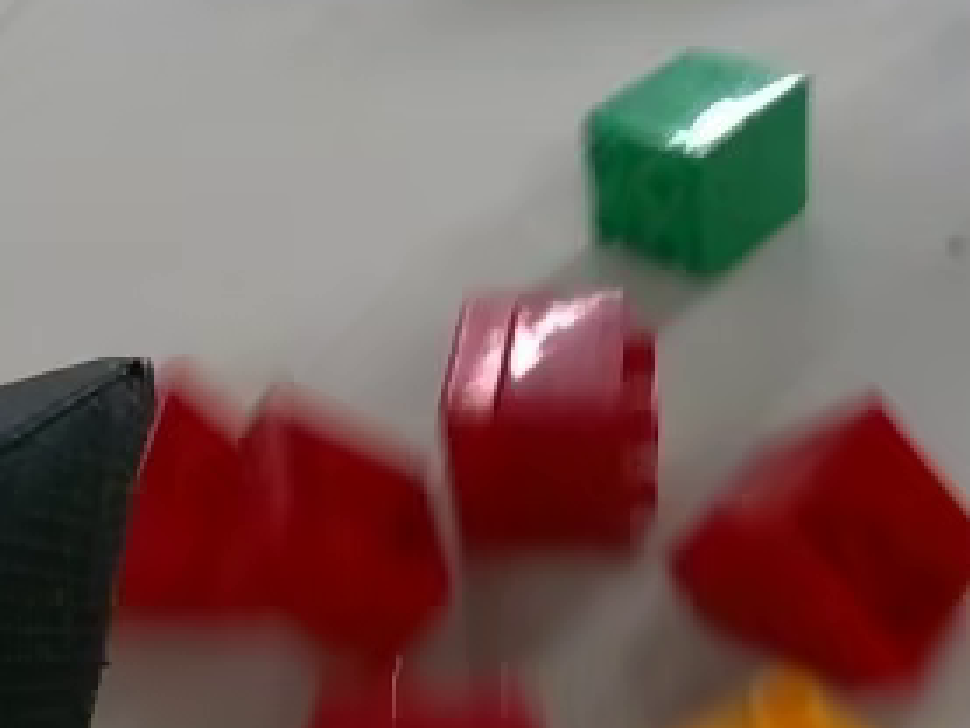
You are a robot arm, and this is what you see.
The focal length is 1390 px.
Operator: To drag the green block located at (695, 148) toward the middle of the image, which side of it do you hold, right or left?
Robot: left
Operator: In normalised coordinates running from -1 at the right edge to +1 at the left edge, is the green block located at (695, 148)'s horizontal coordinate negative or positive?
Robot: negative
